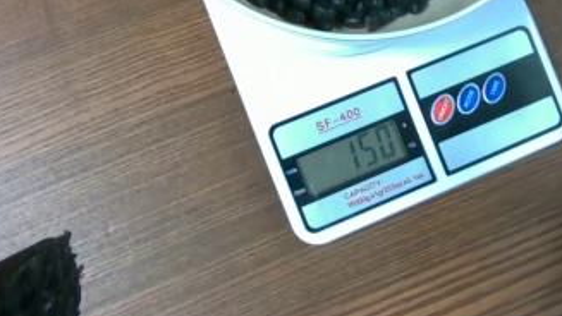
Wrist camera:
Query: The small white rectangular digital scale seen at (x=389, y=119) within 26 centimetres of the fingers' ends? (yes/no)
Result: Yes
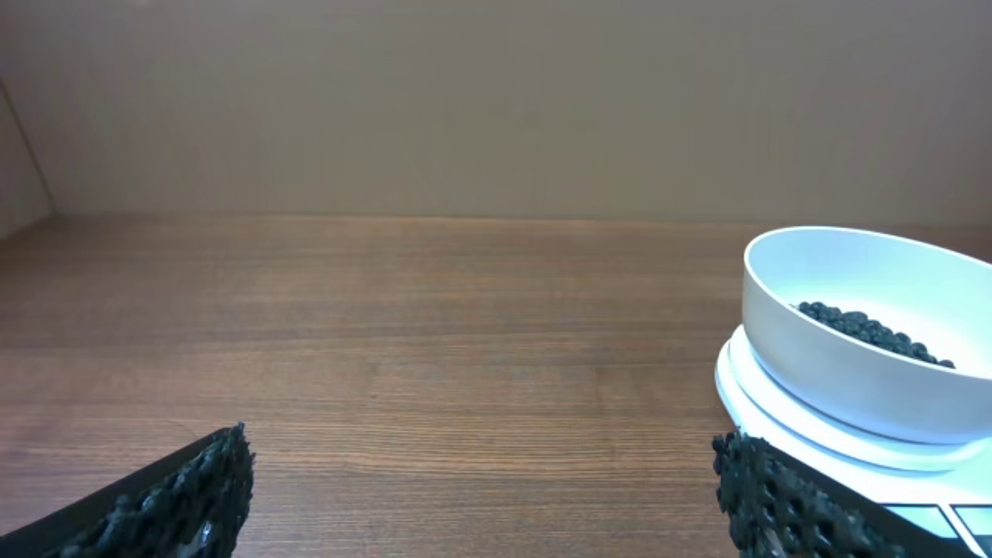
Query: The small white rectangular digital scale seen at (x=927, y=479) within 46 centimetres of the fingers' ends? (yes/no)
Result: Yes
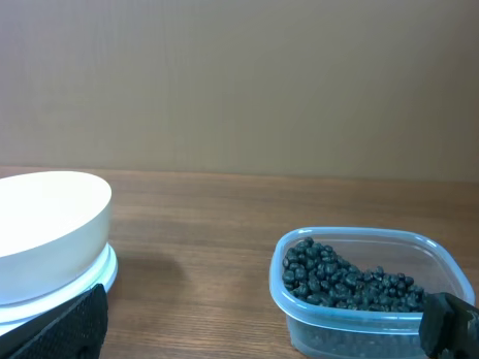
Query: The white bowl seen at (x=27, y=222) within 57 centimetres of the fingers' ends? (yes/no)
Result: Yes
